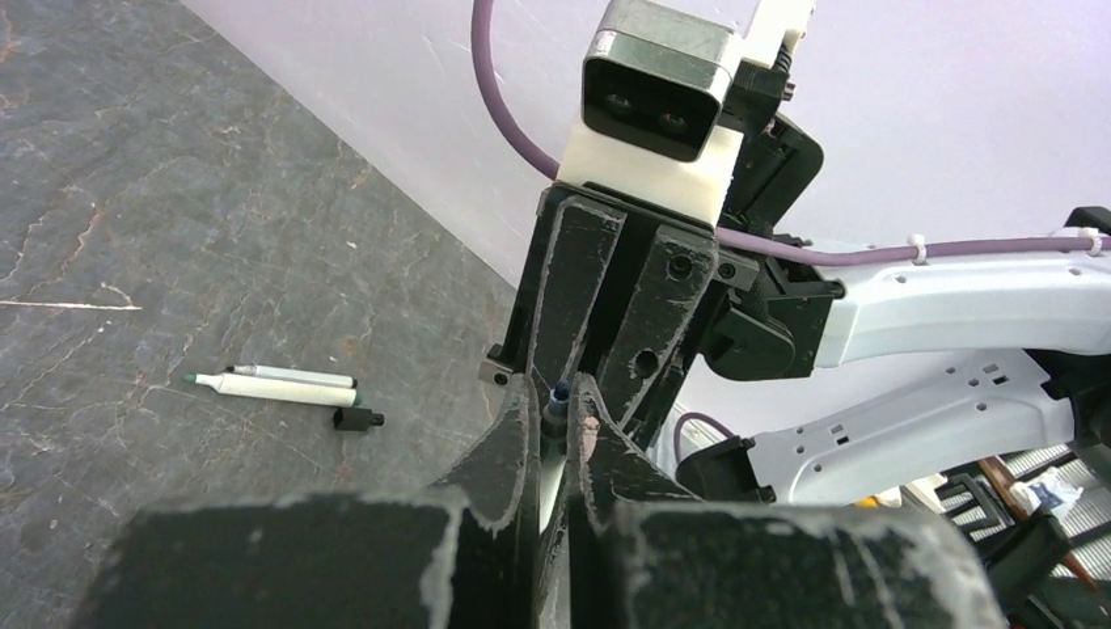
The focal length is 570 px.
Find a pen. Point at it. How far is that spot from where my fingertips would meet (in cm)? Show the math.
Where the fingertips would meet: at (557, 387), depth ≈ 14.9 cm
Pen: at (229, 383), depth ≈ 34.3 cm
Forward = object depth - fingertip depth = 34.3 - 14.9 = 19.4 cm
Right of the fingertips ≈ -20.2 cm
Down from the fingertips ≈ 2.2 cm
Distance = √(forward² + right² + down²) = √(19.4² + (-20.2)² + 2.2²) = 28.1 cm
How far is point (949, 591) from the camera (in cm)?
3.1
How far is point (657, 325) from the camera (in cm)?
18.2
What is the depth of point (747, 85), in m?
0.165
